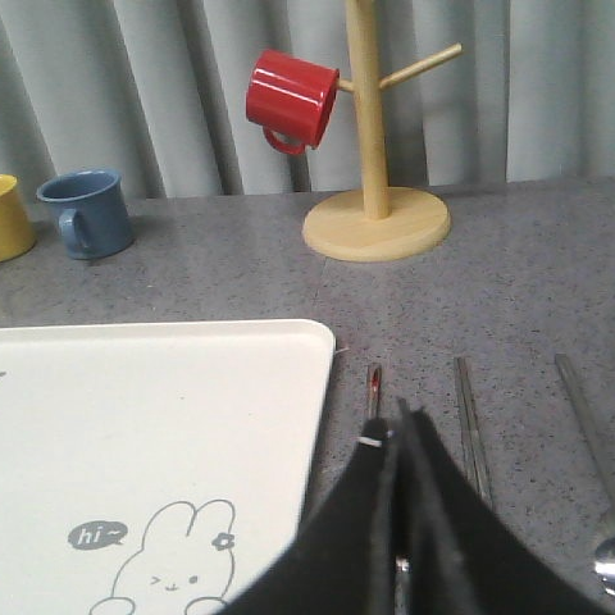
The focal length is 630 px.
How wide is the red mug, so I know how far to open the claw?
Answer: 2.9 inches.
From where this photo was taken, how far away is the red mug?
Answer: 21.6 inches.
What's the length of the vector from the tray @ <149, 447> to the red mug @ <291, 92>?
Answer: 12.4 inches.
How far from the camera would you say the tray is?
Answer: 15.6 inches.
